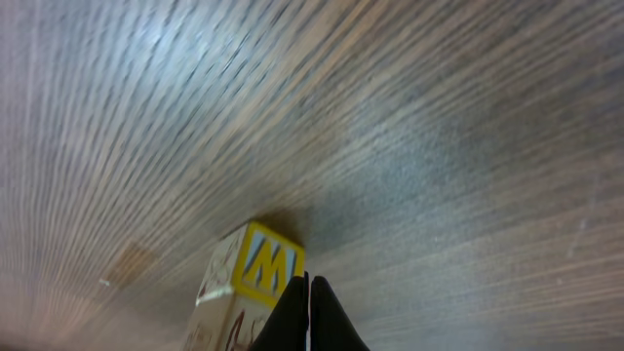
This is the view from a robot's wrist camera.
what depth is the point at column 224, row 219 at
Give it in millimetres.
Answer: Around 134 millimetres.
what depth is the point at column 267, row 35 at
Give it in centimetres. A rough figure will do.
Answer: I'd estimate 7 centimetres.
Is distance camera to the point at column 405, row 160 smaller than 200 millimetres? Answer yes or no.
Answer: yes
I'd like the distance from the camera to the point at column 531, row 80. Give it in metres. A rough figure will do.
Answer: Maybe 0.07 metres.
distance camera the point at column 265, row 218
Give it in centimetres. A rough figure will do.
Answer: Looks like 13 centimetres.
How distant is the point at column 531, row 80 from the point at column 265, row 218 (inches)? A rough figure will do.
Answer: roughly 4 inches
